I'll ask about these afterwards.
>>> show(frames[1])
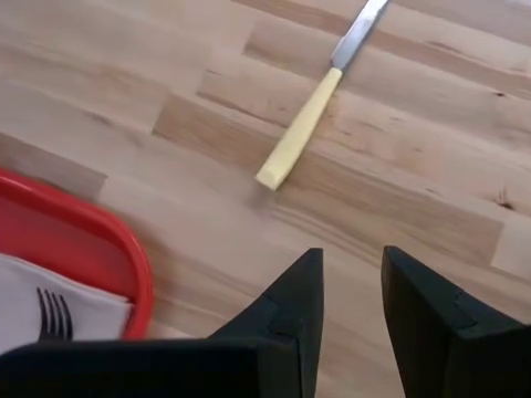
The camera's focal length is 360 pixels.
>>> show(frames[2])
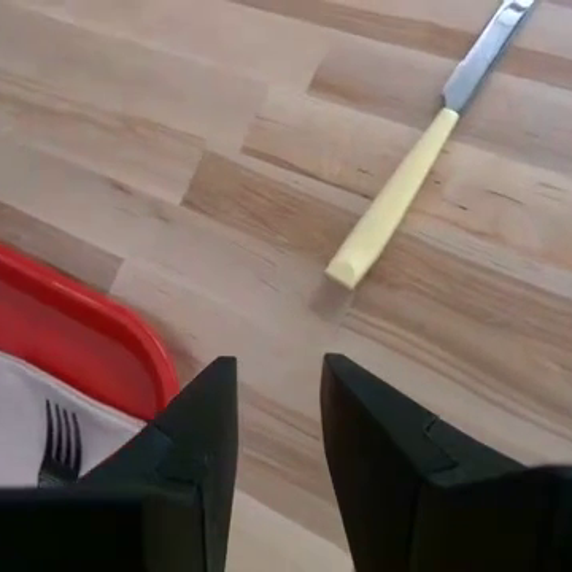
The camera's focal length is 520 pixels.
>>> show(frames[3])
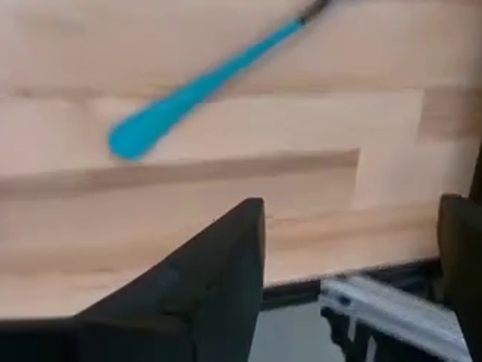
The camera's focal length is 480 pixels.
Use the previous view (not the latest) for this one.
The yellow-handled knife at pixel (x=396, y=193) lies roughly 20 centimeters from the fingertips.
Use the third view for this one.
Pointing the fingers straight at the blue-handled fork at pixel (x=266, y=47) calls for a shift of 3 centimeters to the left and 1 centimeter up.
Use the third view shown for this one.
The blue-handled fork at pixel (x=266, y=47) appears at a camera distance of 24 centimeters.
